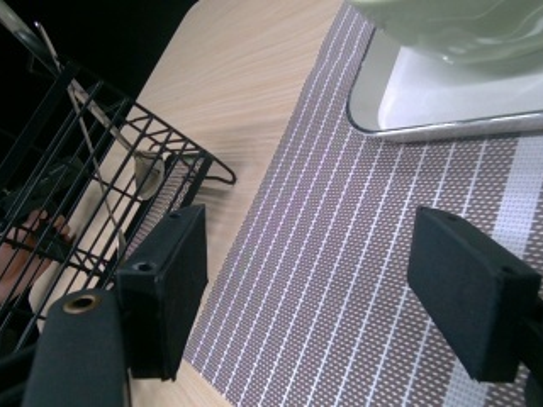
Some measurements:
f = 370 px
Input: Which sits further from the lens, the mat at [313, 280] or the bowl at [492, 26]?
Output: the mat
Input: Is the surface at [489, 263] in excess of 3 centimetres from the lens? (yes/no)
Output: yes
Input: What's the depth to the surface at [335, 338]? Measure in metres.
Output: about 0.158 metres
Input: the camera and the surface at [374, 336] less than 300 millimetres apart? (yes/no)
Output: yes
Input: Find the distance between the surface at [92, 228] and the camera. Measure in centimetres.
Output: about 51.4 centimetres
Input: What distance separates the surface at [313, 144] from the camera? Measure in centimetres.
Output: about 23.2 centimetres
